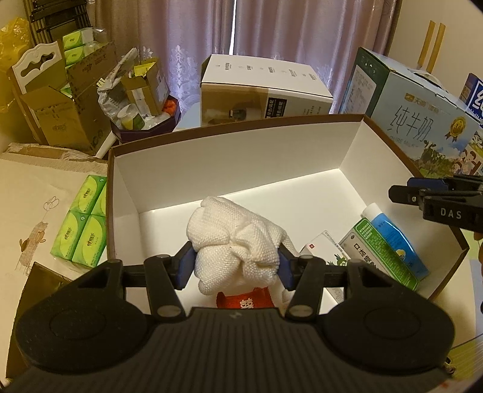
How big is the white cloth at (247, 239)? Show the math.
Actual size ≈ 5.9 cm
Edges: (193, 247), (286, 234)
Size in pixels = √((286 - 193)² + (247 - 234)²) = 94 px
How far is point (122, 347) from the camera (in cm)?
4.1
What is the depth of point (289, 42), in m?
1.002
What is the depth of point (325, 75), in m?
1.078
